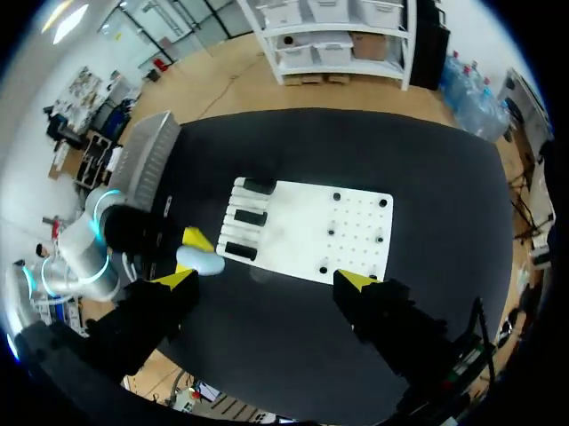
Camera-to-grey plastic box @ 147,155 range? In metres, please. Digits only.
0.41

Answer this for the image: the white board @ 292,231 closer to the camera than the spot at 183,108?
Yes

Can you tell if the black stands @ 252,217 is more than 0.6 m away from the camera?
No

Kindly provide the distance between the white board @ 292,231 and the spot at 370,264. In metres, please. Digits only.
0.14

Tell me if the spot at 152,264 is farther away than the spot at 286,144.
No

